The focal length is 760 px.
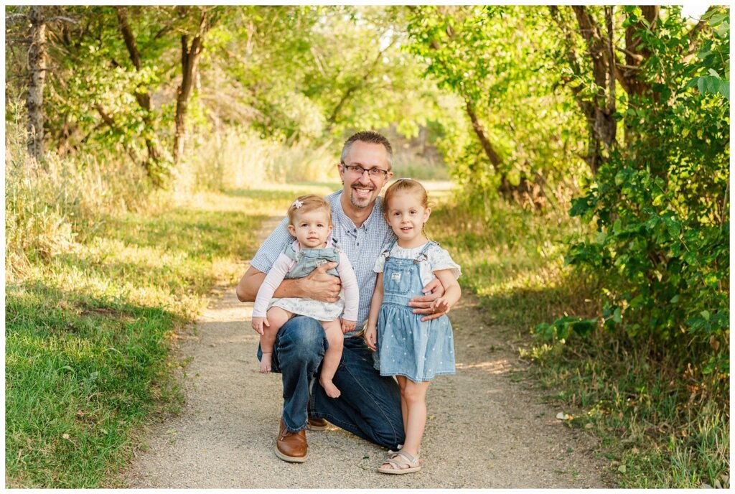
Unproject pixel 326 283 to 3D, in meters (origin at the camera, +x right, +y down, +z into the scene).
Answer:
(-0.21, 0.19, 3.84)

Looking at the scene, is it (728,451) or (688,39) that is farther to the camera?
(688,39)

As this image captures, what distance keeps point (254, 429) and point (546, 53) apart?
3656 millimetres

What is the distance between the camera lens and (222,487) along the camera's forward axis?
3.51 m

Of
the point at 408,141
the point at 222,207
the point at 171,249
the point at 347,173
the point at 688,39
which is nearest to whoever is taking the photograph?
the point at 347,173

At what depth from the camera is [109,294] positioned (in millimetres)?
5828

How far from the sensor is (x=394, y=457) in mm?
3795

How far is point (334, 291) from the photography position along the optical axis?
387 centimetres

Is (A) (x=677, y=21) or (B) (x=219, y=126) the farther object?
(B) (x=219, y=126)

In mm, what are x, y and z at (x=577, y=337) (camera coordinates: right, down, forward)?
(1533, 658, 5535)

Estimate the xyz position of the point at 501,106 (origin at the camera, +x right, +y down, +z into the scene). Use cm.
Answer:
(156, -164, 886)

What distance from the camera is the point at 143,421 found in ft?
13.3

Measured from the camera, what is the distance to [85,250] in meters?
6.86

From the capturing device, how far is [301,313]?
387cm

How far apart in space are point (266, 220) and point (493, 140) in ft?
13.7

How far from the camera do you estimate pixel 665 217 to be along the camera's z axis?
13.0ft

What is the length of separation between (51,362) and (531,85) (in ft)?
19.6

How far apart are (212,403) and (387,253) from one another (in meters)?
1.46

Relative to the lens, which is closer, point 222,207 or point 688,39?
point 688,39

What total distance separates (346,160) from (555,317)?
2805mm

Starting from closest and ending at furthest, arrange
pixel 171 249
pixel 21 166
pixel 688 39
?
pixel 688 39 < pixel 21 166 < pixel 171 249

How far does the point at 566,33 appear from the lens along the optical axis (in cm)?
625

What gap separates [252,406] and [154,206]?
6887mm
